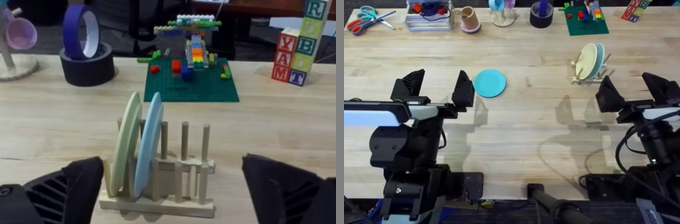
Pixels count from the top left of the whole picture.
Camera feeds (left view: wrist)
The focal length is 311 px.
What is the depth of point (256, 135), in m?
0.452
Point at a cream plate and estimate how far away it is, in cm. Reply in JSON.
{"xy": [126, 143], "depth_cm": 29.1}
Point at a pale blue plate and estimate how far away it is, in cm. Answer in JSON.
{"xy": [147, 145], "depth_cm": 28.4}
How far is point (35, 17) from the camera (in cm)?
294.2
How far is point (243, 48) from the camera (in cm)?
254.1
